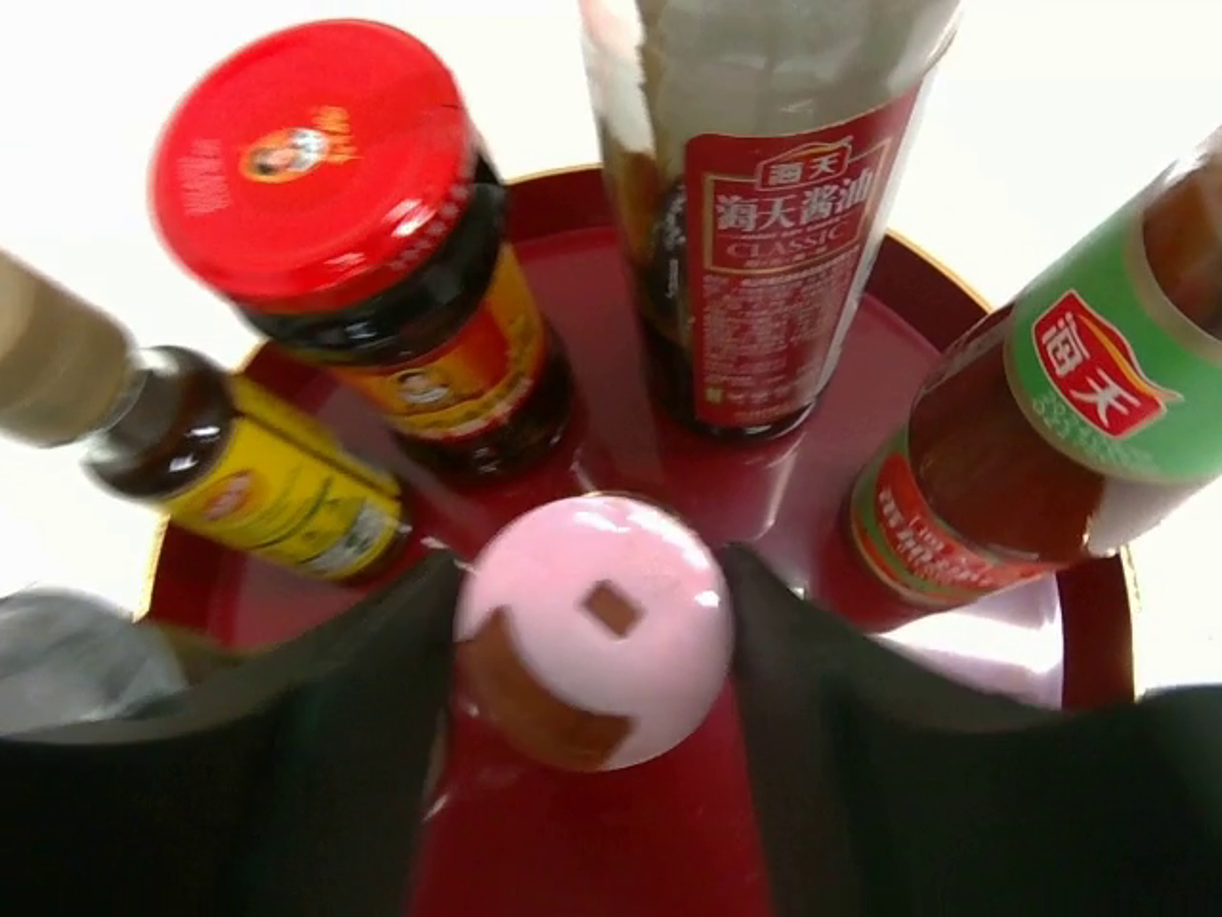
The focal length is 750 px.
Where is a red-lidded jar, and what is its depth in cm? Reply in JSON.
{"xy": [329, 190], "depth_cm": 14.1}
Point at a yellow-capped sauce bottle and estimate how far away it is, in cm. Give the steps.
Location: (184, 438)
Endpoints: (150, 503), (218, 367)
Apparent span = √((218 - 150)² + (503 - 367)²) = 152 px
Physical span ≈ 3.3 cm
Depth = focal length · physical span / apparent span = 750 · 3.3 / 152 = 16.3 cm
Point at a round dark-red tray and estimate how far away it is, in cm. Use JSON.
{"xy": [652, 839], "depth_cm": 22.3}
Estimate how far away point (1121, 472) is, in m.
0.115
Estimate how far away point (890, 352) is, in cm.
26.0
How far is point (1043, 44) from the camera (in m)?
0.296
